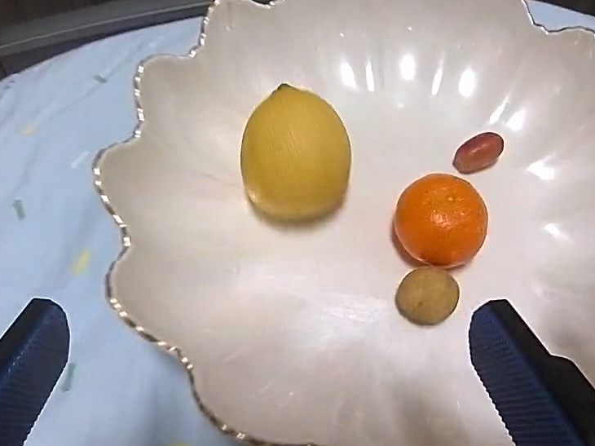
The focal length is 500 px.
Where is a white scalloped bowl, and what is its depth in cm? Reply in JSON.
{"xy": [299, 354], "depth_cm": 21.1}
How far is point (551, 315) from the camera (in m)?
0.207
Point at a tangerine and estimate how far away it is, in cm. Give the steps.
Position in the image: (439, 225)
Opposite edges: (432, 264), (450, 174)
Size in pixels = sqrt((450 - 432)**2 + (264 - 174)**2) = 92 px
Physical size ~ 4.2 cm
Depth = focal length * physical size / size in pixels = 500 * 4.2 / 92 = 22.8 cm
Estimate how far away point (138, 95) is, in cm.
23.9
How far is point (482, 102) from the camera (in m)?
0.284
